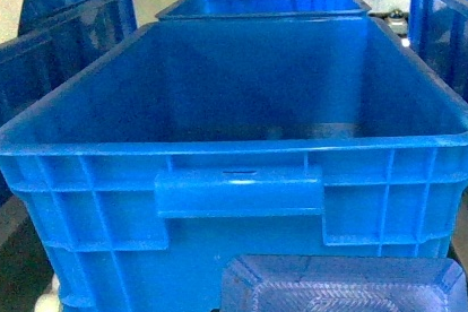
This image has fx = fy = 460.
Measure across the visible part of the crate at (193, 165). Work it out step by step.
Physical size ≈ 32.0 cm
Edge pixels: (28, 208), (459, 98)
Size in the image = sqrt((459 - 28)^2 + (208 - 98)^2) = 445 px
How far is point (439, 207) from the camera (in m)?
0.31
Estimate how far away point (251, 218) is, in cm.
30.9
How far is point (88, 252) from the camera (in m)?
0.33
